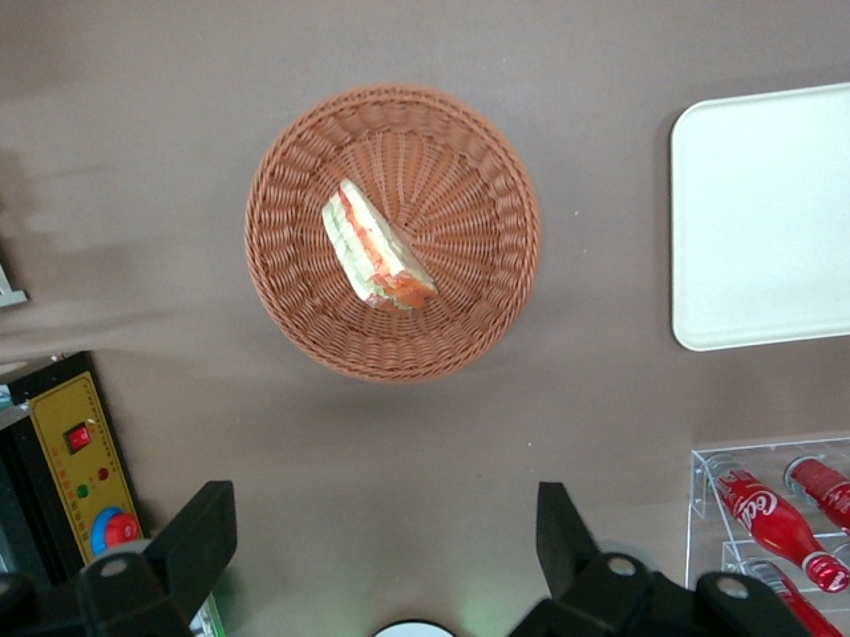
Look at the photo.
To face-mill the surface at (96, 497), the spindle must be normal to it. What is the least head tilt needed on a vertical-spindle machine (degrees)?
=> 89 degrees
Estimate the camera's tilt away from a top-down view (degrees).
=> 13 degrees
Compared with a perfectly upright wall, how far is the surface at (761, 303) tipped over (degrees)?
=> 90 degrees
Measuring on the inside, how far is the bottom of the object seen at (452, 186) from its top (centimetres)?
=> 5 cm
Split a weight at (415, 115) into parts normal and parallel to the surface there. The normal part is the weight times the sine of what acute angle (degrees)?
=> 33 degrees
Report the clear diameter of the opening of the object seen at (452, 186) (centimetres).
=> 27 cm
